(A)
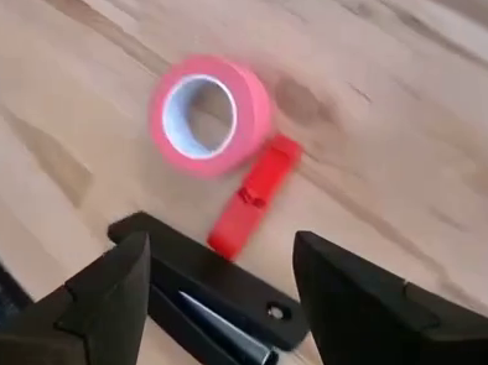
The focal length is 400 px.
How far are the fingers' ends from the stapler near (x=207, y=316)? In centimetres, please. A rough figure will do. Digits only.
12
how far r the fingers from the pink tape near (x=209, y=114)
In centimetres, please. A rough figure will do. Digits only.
13
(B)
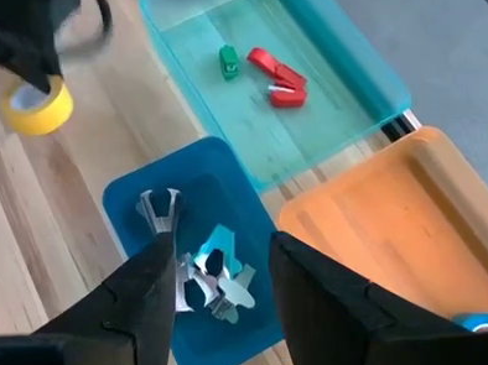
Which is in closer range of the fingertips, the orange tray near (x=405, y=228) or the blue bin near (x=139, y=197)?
blue bin
